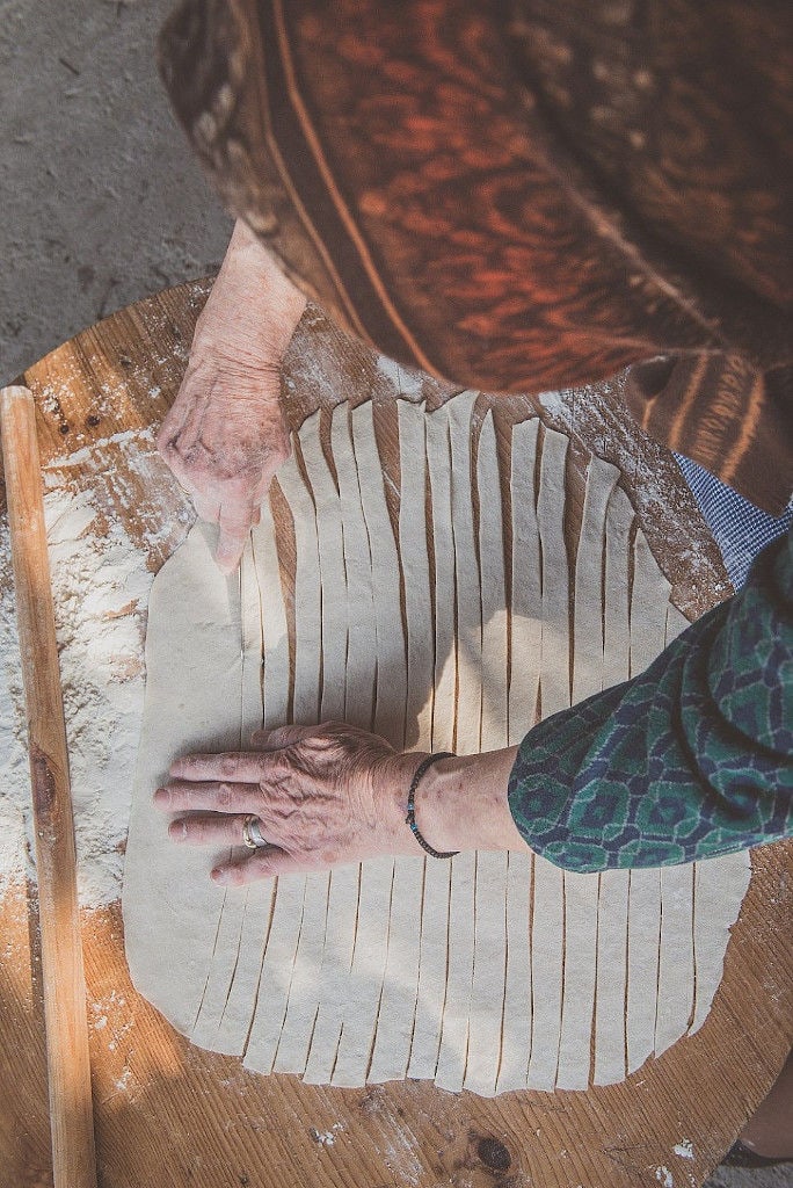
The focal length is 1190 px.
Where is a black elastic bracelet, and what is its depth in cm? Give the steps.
Pixel: (412, 804)
Edges: (424, 759), (431, 856)
Span in pixels = √((431 - 424)² + (856 - 759)²) = 97 px
Real span ≈ 6.5 cm
Depth = focal length · real span / span in pixels = 1190 · 6.5 / 97 = 79.7 cm
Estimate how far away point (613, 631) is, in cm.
88.9
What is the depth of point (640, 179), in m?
0.473
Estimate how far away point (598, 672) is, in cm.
88.7
